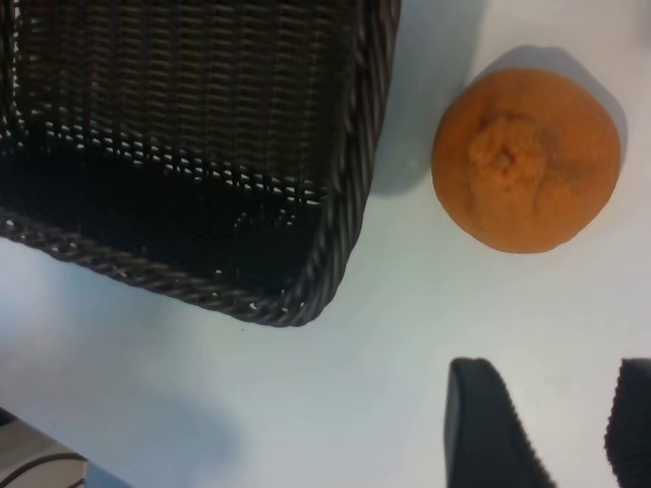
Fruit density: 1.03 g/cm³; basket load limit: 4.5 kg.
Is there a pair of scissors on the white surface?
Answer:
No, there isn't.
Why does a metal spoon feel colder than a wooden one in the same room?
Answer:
Metal conducts heat away from your hand faster than wood does.
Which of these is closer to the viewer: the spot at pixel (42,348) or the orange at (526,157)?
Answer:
the orange at (526,157)
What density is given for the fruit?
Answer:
The fruit's density is given as 1.03 g/cm³.
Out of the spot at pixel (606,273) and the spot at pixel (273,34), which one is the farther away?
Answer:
the spot at pixel (273,34)
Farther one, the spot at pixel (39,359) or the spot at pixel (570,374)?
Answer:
the spot at pixel (39,359)
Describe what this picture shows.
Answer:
A dark woven basket and a round orange fruit sit on a white surface, with black gripper fingers showing at the bottom right.
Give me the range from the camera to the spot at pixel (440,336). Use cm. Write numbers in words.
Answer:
thirty-four centimetres
